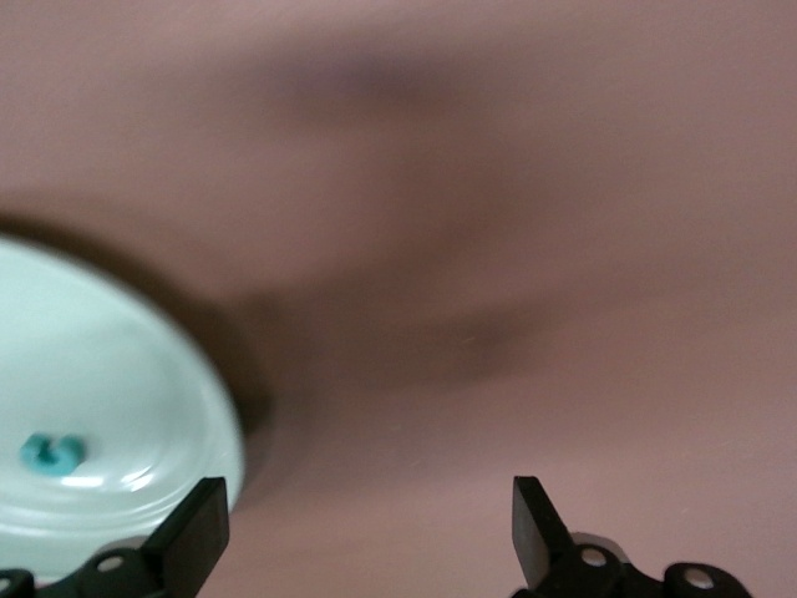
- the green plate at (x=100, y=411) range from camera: 226mm
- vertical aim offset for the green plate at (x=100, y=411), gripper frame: 6mm up
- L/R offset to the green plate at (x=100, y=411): 132mm to the left
